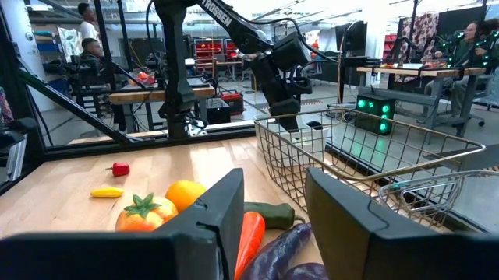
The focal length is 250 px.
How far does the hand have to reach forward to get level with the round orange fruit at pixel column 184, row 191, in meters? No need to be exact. 0.25
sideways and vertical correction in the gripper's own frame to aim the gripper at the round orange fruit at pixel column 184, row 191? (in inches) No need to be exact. left: 5, down: 6
